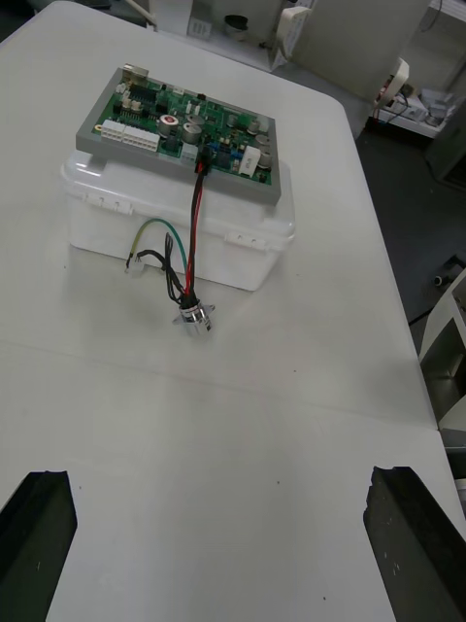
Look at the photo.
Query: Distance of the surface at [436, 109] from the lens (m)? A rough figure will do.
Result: That's 2.69 m.
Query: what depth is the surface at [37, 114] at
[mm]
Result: Looks like 581 mm.
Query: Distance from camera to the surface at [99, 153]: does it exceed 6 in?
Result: Yep.
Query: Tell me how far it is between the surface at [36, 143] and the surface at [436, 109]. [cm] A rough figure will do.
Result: They're about 301 cm apart.
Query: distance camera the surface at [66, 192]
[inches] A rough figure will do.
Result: Depth: 15 in.
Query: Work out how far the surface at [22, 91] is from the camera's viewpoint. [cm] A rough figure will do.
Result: The surface at [22, 91] sits about 61 cm away.
